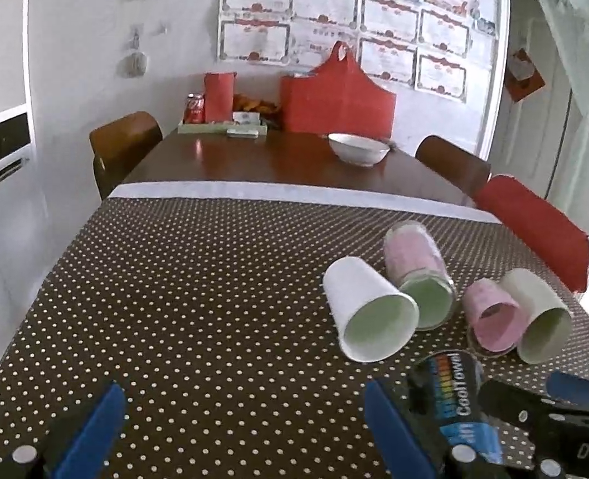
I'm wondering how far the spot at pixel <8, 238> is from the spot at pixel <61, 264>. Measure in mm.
About 1064 millimetres

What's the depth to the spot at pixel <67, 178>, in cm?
About 130 centimetres

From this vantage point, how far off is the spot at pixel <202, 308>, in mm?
About 325 millimetres

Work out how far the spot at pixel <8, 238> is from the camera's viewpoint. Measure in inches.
About 40 inches

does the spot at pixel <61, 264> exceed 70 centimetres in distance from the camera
Nope

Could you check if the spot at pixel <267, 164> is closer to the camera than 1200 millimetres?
Yep

